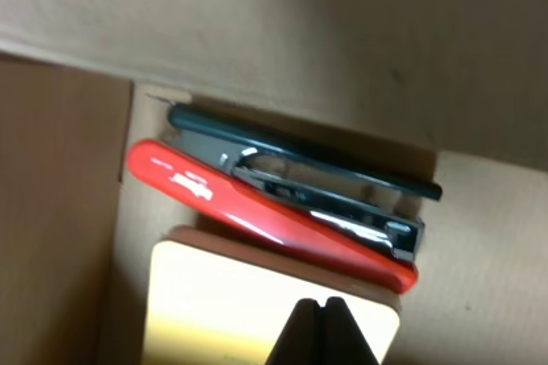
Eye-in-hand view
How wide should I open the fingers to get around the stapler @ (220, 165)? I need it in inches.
1.3 inches

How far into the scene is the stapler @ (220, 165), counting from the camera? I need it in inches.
5.6 inches

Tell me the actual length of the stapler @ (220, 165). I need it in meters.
0.098 meters

